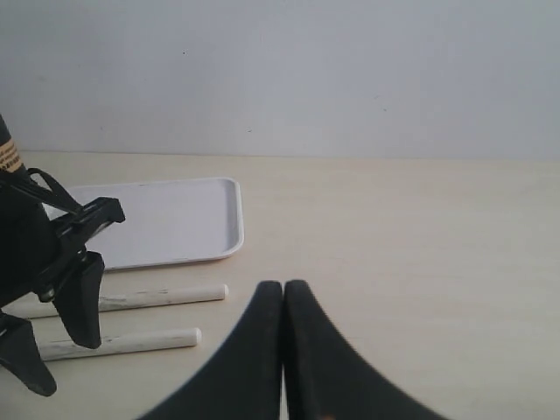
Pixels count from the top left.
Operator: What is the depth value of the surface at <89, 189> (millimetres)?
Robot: 618 mm
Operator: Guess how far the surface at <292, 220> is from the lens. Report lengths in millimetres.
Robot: 538 mm
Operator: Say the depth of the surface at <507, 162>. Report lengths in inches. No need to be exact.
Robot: 27 in
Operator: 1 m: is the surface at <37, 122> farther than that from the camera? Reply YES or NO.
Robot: NO
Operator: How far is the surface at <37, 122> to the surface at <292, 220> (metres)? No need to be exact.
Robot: 0.49 m
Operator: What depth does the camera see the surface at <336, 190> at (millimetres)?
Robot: 607 mm
